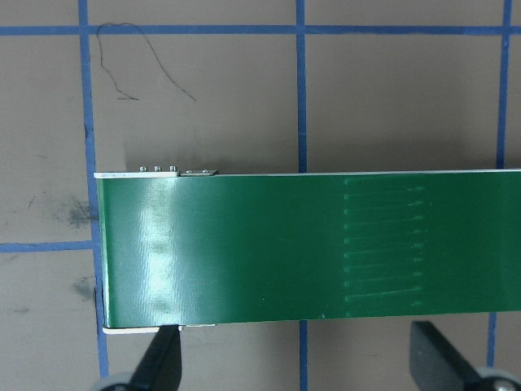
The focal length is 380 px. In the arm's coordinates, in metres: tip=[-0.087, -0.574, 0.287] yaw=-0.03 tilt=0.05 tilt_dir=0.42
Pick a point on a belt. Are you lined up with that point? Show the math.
Belt: at (285, 244)
Going straight down, the gripper lands at: (264, 236)
Offset right in the picture ≈ 0.021 m
Offset up in the picture ≈ -0.009 m
Picture right, in the arm's axes = (cos(yaw), sin(yaw)) = (cos(-0.03), sin(-0.03)) = (1.000, -0.030)
Picture up, in the arm's axes = (-sin(yaw), cos(yaw)) = (0.030, 1.000)
Move = offset right · picture right + offset up · picture up = 0.021 · (1.000, -0.030) + (-0.009) · (0.030, 1.000) = (0.021, -0.010) m
Target = tip + move = (-0.087, -0.574) + (0.021, -0.010) = (-0.066, -0.584) m
Distance to move = √(0.021² + (-0.010)²) = 0.023 m
Lined up (within 0.02 m)? 0.023 ≥ 0.02, so no
